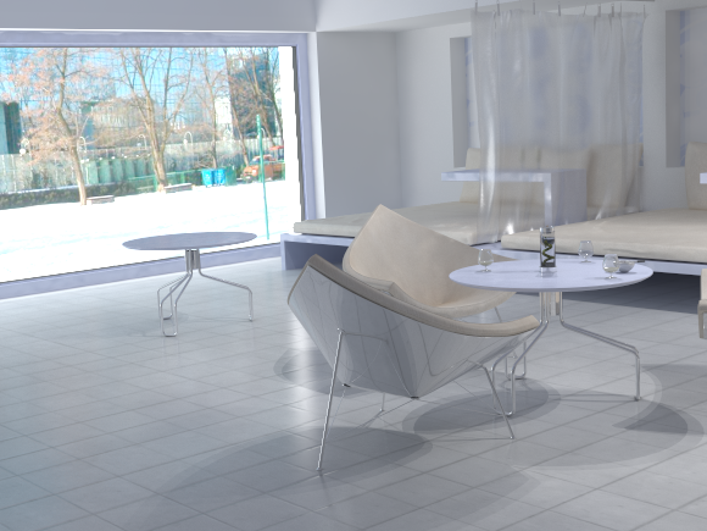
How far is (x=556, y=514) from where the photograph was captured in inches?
130

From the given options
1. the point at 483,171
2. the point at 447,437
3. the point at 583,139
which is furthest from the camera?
the point at 583,139

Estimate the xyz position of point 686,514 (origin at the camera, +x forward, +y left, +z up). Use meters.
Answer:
(3.26, -0.99, -0.74)

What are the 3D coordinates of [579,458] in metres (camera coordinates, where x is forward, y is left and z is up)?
(3.81, -0.79, -0.67)

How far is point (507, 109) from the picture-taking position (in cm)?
736

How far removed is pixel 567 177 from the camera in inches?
311

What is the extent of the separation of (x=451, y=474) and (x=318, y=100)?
6.62m

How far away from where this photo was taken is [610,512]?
3296 mm

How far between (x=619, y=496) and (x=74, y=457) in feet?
6.52

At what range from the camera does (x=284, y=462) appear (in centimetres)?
389

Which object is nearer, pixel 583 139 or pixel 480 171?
pixel 480 171

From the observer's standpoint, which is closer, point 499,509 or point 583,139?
point 499,509

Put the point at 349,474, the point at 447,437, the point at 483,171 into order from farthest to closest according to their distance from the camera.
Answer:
the point at 483,171
the point at 447,437
the point at 349,474

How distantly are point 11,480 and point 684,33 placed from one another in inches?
256

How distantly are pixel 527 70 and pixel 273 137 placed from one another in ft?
15.9

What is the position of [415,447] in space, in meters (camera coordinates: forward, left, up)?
(4.00, -0.23, -0.67)

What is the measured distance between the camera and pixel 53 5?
26.5ft

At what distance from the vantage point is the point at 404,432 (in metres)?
4.20

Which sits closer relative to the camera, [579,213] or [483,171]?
[483,171]

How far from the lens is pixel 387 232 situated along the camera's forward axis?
562 cm

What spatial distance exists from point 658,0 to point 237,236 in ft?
12.9

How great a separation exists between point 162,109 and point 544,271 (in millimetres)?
7008

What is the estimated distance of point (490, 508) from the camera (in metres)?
3.36
